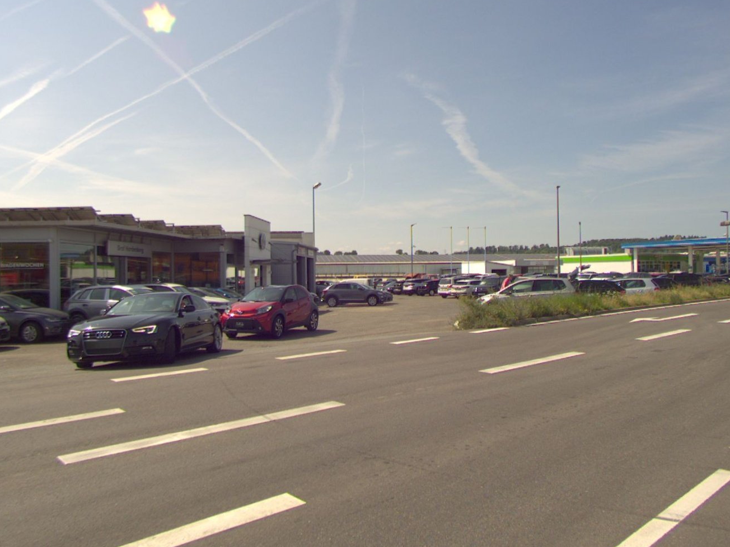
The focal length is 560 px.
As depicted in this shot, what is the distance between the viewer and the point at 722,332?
13693 mm

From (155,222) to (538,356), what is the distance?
2123 centimetres

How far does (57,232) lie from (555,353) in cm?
1632

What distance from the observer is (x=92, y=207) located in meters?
20.4

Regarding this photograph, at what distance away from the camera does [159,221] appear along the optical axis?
26284mm

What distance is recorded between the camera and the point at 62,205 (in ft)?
65.5

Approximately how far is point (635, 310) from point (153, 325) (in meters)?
16.8

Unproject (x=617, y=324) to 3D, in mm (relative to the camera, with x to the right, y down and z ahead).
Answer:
(6845, 1325, 15624)

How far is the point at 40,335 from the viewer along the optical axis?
15.7 m

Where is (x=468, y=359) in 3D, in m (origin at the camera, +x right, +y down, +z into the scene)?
(1.74, 1.41, 9.55)

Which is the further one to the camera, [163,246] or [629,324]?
[163,246]

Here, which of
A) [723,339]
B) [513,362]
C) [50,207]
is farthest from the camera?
[50,207]

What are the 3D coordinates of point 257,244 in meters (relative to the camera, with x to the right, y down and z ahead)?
(-5.86, -1.54, 29.73)

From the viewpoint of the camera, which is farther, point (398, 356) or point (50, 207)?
point (50, 207)

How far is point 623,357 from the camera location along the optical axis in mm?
9929

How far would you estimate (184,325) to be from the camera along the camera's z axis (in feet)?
34.2

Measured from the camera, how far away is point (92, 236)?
67.2 feet

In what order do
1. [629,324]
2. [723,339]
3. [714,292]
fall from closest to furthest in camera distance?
[723,339] < [629,324] < [714,292]

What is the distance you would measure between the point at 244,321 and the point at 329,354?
20.1 feet

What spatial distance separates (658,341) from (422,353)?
539 cm

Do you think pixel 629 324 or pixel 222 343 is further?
pixel 629 324

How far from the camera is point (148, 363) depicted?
31.4ft

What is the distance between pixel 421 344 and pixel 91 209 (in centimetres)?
1524
